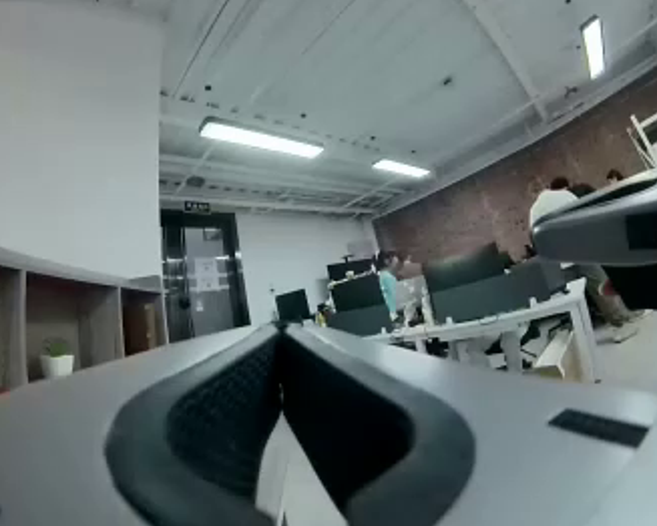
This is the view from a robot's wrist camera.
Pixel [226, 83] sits 194 cm from the camera.
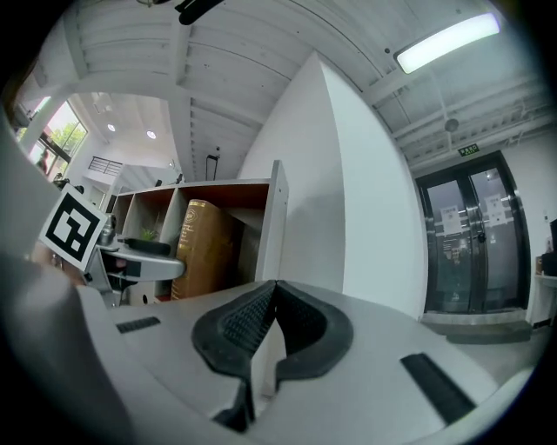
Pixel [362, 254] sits 24 cm from the camera.
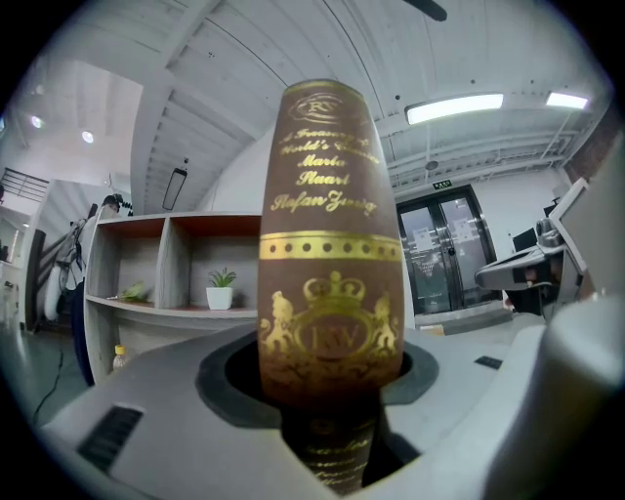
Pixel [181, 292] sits 29 cm from the camera.
